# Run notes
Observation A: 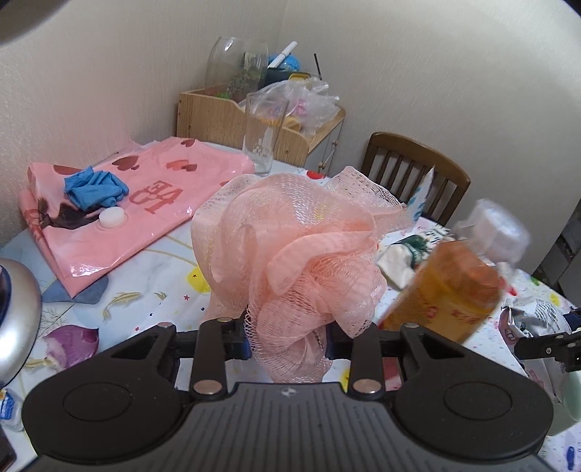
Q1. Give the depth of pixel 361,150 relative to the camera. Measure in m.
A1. ~1.036m

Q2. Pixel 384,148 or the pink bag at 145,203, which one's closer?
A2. the pink bag at 145,203

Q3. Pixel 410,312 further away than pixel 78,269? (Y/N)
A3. N

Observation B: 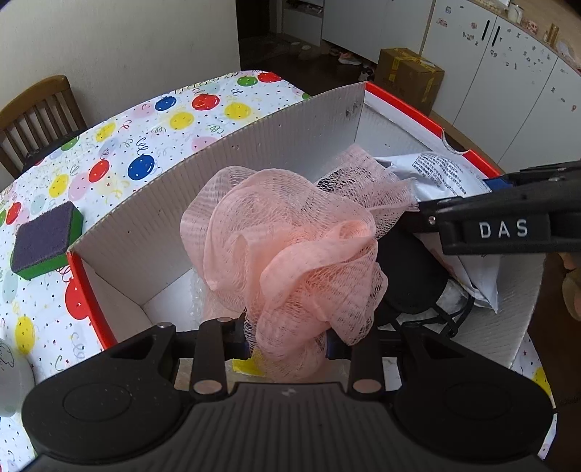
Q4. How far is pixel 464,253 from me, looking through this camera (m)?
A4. ~0.090m

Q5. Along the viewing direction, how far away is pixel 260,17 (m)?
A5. ~2.035m

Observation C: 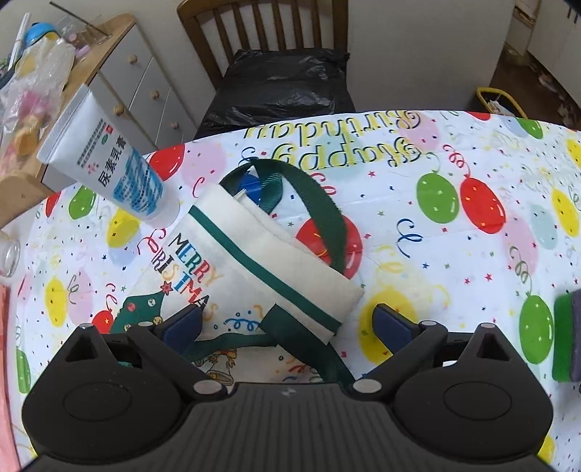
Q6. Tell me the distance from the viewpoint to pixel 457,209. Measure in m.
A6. ~0.163m

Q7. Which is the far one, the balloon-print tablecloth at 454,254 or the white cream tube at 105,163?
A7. the balloon-print tablecloth

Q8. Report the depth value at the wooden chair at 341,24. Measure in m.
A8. ~0.517m

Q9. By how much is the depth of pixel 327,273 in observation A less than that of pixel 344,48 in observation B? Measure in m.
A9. 1.782m

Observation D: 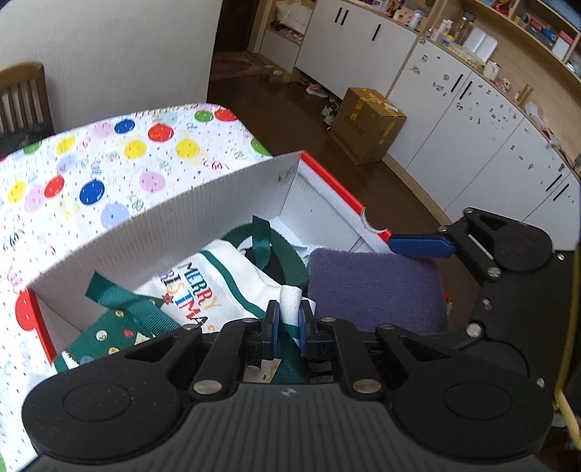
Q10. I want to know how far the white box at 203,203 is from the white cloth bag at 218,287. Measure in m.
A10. ~0.080m

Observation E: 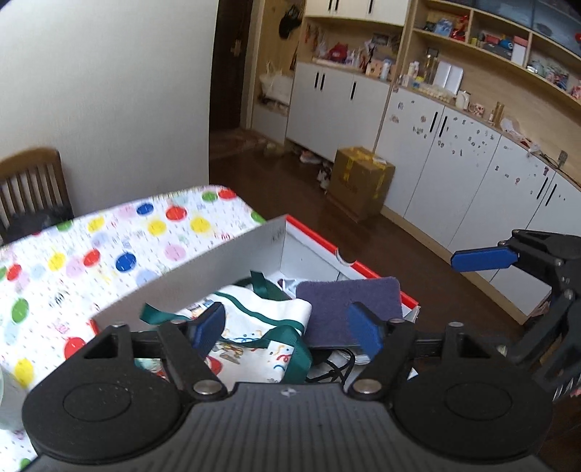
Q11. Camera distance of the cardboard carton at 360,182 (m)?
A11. ~1.677m

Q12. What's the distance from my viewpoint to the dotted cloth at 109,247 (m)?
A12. ~0.395m

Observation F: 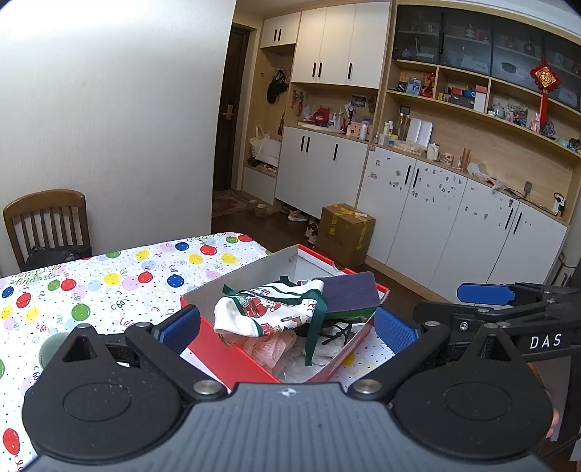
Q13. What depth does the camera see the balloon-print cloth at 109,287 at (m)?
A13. ~0.467m

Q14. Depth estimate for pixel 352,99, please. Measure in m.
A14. ~2.235m

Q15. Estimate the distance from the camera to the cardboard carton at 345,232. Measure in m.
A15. ~1.915m

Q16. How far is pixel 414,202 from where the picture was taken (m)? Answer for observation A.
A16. ~0.398m

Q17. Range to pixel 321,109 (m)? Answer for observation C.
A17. ~0.545m

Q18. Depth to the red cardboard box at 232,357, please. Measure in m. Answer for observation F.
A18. ~0.295m

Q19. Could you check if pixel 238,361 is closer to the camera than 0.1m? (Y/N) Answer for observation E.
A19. N

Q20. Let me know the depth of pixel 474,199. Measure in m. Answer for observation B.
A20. ~0.087m

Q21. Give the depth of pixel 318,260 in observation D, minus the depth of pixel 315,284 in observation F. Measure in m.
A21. -0.190m

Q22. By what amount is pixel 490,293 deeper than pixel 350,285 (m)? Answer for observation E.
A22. ~1.158m

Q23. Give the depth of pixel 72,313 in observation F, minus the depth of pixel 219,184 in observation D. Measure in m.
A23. 0.165m

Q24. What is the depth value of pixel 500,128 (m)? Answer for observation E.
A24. ~1.171m

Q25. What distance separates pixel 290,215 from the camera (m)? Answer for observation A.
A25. ~0.099m

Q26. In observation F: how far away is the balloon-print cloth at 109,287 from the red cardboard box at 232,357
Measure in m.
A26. ~0.350m

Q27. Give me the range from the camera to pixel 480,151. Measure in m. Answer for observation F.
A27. ~1.535m

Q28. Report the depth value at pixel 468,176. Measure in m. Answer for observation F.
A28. ~1.440m

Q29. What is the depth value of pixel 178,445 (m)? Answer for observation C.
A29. ~0.038m

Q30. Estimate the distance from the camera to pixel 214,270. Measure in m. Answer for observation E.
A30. ~0.307m

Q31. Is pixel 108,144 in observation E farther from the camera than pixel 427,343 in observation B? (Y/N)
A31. Y

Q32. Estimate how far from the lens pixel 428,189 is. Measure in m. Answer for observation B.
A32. ~0.146m

